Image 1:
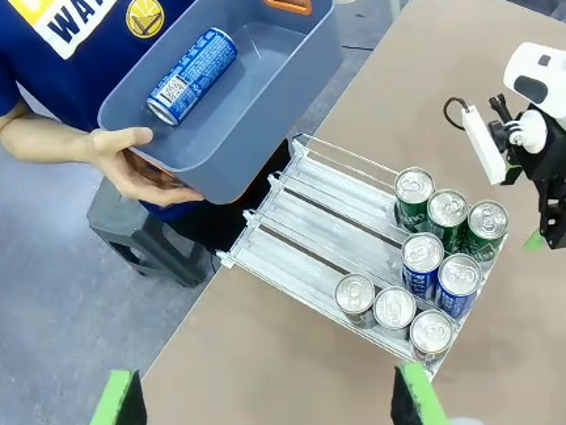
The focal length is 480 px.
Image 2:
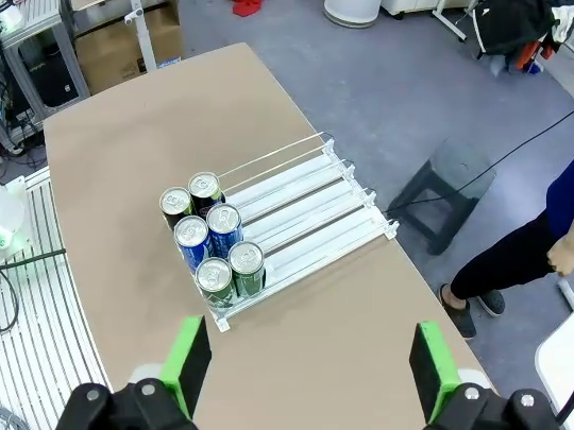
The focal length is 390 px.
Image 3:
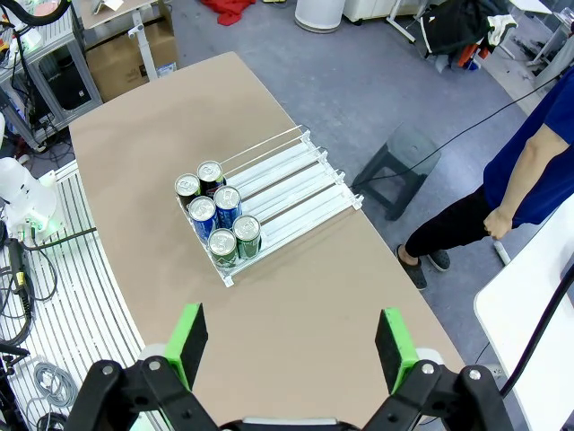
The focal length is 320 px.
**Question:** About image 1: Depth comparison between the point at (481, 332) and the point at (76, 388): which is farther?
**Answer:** point at (76, 388)

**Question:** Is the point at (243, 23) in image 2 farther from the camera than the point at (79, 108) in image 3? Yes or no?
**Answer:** Yes

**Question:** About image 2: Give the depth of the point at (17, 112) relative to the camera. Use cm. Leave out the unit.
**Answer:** 166.4

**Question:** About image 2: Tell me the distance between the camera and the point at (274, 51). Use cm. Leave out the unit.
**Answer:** 227.3

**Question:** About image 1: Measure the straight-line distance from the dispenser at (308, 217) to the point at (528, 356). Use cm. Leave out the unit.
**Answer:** 40.3

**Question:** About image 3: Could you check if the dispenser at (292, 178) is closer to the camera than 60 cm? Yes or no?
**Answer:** No

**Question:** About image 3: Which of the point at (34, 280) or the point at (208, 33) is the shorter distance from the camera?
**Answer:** point at (34, 280)

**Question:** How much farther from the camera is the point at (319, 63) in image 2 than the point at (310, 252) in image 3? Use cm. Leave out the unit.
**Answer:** 151.3

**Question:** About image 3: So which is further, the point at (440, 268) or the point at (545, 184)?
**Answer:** point at (440, 268)

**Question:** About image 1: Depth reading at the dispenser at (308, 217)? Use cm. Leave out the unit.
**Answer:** 76.1

